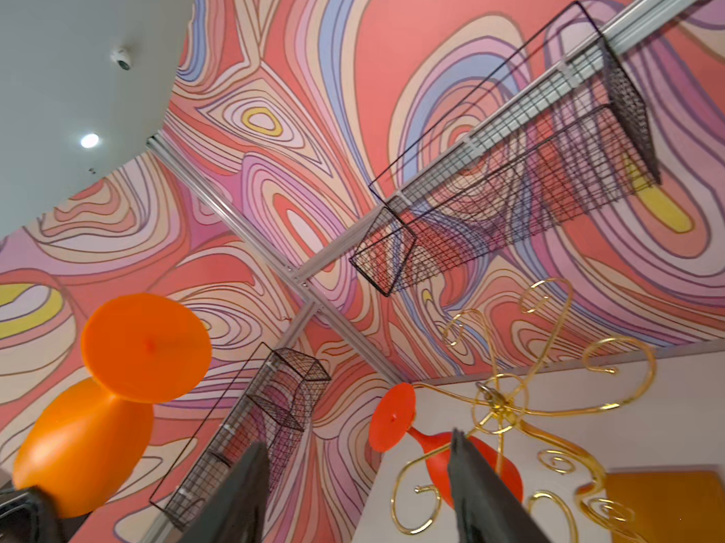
Let me know the depth of point 444,32. No need to be exact.
Answer:
The camera is separated from point 444,32 by 46 centimetres.
I'd like the distance from the camera to point 253,131. No need to be exact.
Answer:
The distance from the camera to point 253,131 comes out to 73 centimetres.
farther from camera: point 410,504 than point 407,136? Answer yes or no.
Answer:
Yes
checking depth order, point 38,389 or point 183,78 nearer the camera?
Answer:
The nearer to the camera, of point 38,389 and point 183,78, is point 38,389.
What's the camera's distance to point 34,225? No need to be exact.
Answer:
From the viewpoint of this photo, point 34,225 is 68 centimetres away.
